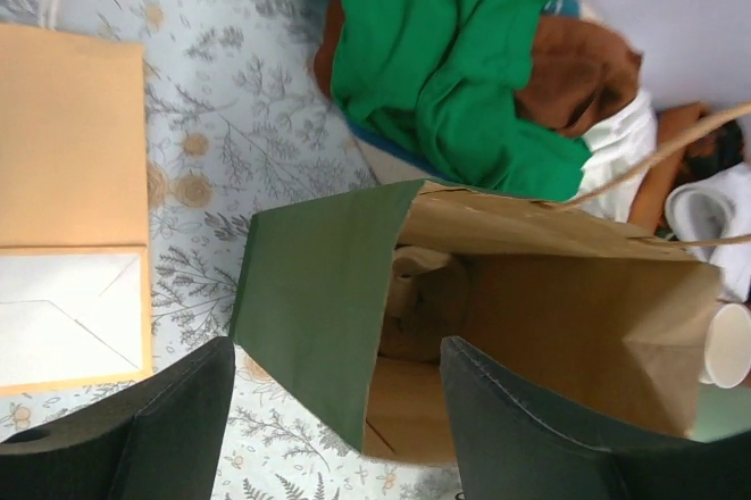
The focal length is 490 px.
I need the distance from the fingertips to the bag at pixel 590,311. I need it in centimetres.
25.7 cm.

